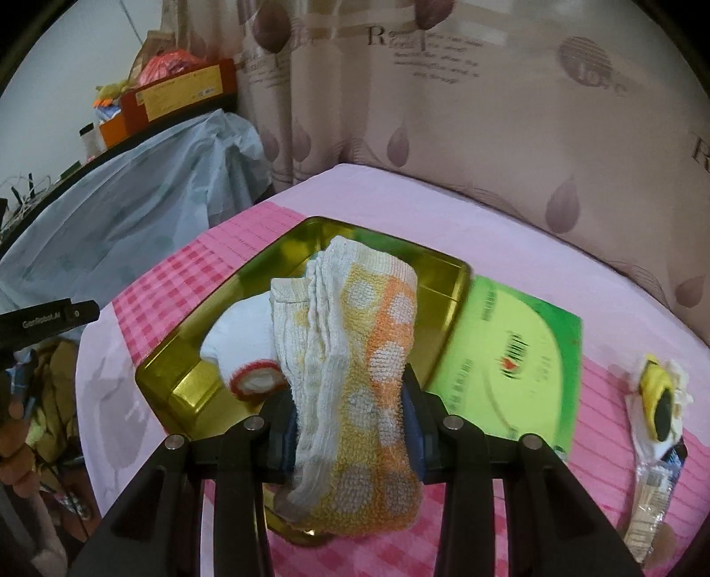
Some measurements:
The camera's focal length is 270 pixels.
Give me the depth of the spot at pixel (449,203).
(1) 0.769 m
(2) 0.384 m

(2)

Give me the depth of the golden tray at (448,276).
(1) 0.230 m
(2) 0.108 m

(1)

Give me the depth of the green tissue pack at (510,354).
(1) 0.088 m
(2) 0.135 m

(2)

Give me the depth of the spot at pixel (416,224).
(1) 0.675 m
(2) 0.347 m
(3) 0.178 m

(2)

